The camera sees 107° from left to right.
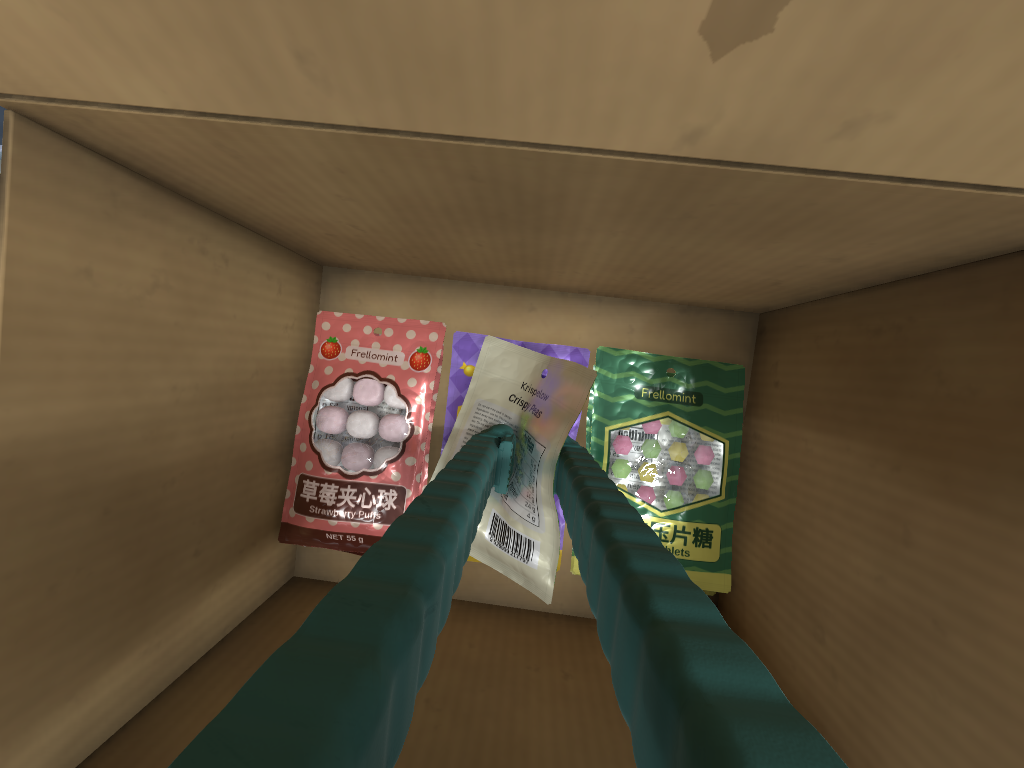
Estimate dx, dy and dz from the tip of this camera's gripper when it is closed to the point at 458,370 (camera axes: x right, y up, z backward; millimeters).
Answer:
(-60, 71, -40)

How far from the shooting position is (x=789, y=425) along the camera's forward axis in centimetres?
27.7

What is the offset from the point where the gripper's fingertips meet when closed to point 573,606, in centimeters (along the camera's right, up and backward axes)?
(4.5, -14.6, -5.1)

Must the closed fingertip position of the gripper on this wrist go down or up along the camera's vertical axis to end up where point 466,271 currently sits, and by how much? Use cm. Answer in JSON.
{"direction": "up", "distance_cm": 15.0}

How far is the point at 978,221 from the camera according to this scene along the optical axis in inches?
5.39

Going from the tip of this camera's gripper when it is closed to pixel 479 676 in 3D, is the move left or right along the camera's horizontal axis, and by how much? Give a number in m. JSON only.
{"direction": "left", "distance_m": 0.035}

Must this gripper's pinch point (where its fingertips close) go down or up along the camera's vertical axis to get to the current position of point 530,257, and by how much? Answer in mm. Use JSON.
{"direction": "up", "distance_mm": 142}

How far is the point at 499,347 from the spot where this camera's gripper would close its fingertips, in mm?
99

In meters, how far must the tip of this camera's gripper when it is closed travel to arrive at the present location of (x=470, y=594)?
0.156

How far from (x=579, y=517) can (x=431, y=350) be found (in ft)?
0.673

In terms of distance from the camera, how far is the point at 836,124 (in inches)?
4.14

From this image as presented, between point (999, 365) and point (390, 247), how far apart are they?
1.039 feet

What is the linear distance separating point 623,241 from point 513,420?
162 mm

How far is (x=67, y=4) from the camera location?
101 millimetres

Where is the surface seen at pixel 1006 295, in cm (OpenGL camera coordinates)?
(20.7, 3.7, -15.8)

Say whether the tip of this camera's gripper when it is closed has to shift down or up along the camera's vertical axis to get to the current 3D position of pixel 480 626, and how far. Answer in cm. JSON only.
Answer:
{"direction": "down", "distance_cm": 14.6}

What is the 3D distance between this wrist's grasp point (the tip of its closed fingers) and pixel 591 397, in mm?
85

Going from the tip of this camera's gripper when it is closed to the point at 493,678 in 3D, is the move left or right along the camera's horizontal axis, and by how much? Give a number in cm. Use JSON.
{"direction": "left", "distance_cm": 2.5}

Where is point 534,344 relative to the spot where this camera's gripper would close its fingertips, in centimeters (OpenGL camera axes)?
(0.8, 9.4, -3.8)

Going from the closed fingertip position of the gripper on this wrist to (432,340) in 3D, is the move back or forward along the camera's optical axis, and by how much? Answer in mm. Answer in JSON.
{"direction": "forward", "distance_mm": 31}
